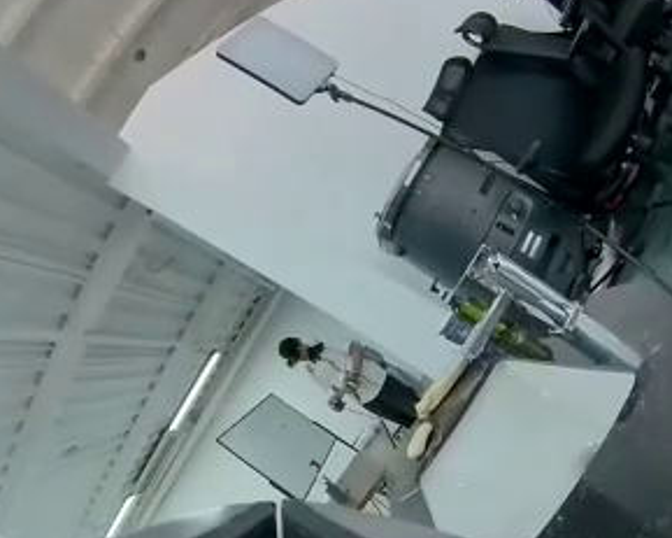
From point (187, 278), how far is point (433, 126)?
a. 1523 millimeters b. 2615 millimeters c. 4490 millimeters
b
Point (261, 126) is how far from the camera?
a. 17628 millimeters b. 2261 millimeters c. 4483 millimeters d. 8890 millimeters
b
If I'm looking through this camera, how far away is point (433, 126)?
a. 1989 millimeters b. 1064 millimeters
a
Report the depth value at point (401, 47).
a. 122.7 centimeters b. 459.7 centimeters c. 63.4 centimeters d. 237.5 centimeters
d
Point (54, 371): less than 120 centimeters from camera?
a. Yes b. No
b
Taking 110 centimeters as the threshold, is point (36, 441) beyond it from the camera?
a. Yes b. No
a
